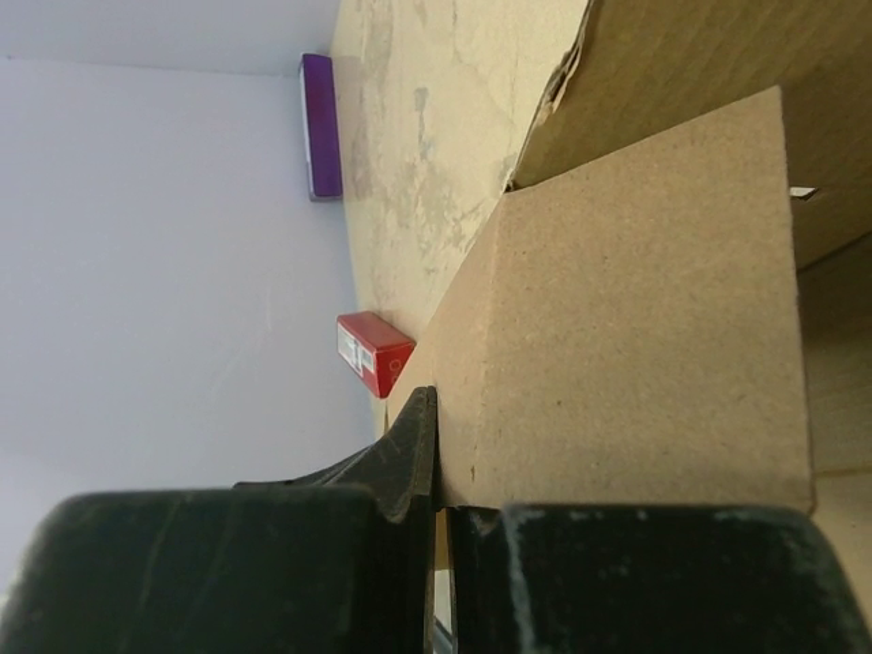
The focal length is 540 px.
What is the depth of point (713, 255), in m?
0.07
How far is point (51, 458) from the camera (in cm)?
63.0
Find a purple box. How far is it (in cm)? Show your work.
Pixel: (316, 67)
Edges: (314, 54), (326, 199)
Apparent span = sqrt((326 - 314)^2 + (199 - 54)^2) = 145 px
Physical span ≈ 19.1 cm
Depth = focal length * physical span / apparent span = 540 * 19.1 / 145 = 71.1 cm
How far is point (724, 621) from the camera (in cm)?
2.9
